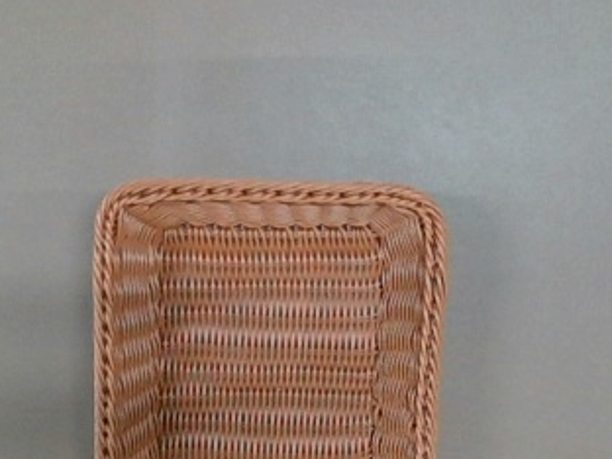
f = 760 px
The estimated depth of the spot at <271, 289> from the camera is 0.580 m.
Taking depth into account, the spot at <177, 287> and the spot at <283, 16> are 0.216 m apart.
The spot at <177, 287> lies at roughly 0.581 m from the camera.
Seen from the camera, the spot at <175, 426> lies at a depth of 0.587 m.
From where the picture was taken, the spot at <283, 16> is about 0.573 m away.
